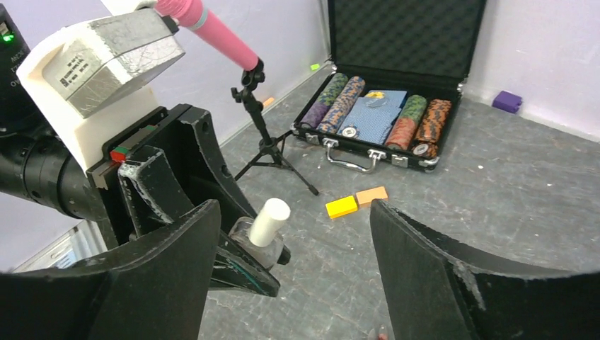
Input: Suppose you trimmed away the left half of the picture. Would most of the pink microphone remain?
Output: no
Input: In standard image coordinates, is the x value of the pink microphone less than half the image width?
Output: yes
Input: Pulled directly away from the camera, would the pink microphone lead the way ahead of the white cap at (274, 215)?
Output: yes
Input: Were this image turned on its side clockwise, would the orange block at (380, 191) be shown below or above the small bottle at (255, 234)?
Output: below
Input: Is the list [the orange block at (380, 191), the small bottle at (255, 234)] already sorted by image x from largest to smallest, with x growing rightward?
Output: yes
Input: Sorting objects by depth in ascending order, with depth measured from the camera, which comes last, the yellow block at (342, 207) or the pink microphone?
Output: the yellow block
